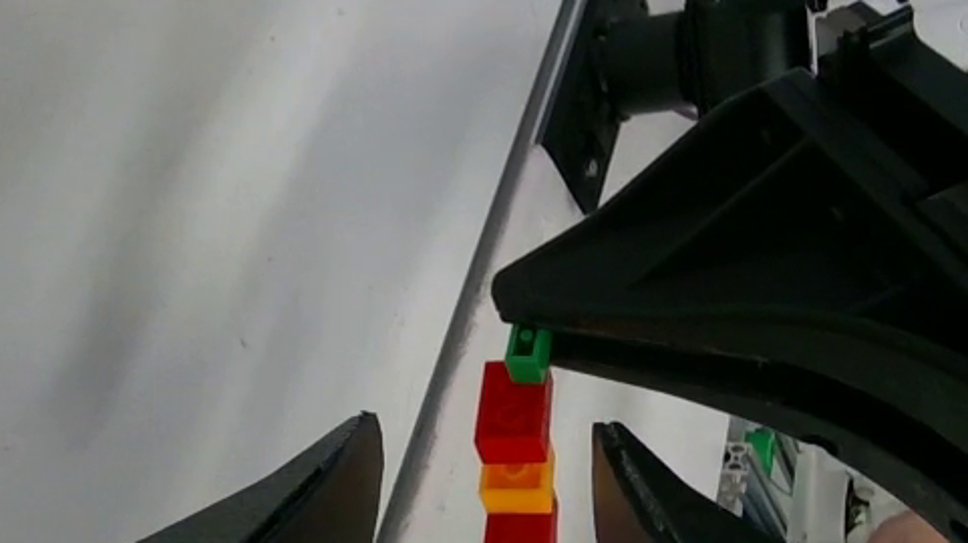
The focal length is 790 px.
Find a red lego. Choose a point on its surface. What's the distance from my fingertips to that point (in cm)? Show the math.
Where the fingertips would meet: at (483, 436), depth: about 14.9 cm
Red lego: at (514, 413), depth: about 18.2 cm
Forward = object depth - fingertip depth = 18.2 - 14.9 = 3.3 cm
Right of the fingertips: about 0.6 cm
Down from the fingertips: about -0.1 cm
Distance = sqrt(forward^2 + right^2 + down^2) = sqrt(3.3^2 + 0.6^2 + (-0.1)^2) = 3.4 cm
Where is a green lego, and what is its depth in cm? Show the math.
Location: (528, 342)
Opposite edges: (528, 326), (528, 383)
Size in pixels = 383 - 326 = 57 px
Actual size: about 1.3 cm
Distance = focal length * actual size / size in pixels = 790 * 1.3 / 57 = 18.0 cm
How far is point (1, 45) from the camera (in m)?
0.21
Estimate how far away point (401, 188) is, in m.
0.36
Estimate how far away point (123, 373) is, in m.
0.25
